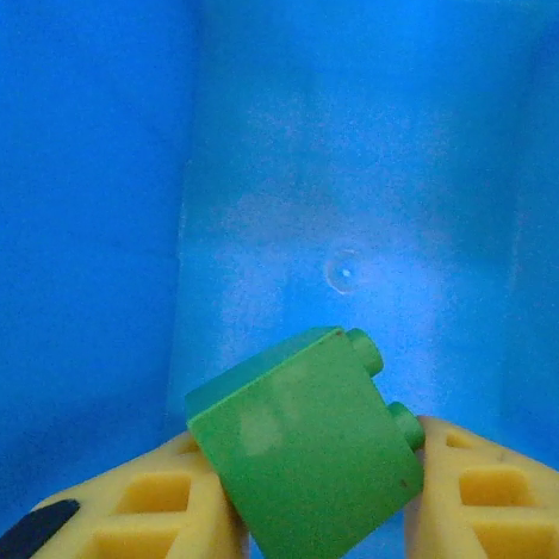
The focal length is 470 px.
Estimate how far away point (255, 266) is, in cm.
17.4
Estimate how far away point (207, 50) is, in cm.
17.6
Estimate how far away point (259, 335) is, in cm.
17.3
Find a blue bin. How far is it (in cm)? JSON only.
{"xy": [190, 176], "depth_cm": 17.4}
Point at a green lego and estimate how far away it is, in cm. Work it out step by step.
Pixel: (316, 464)
Edge pixels: (229, 494), (384, 405)
Span in pixels = sqrt((384 - 229)^2 + (494 - 405)^2) = 179 px
True span ≈ 2.8 cm
Depth = focal length * true span / span in pixels = 470 * 2.8 / 179 = 7.4 cm
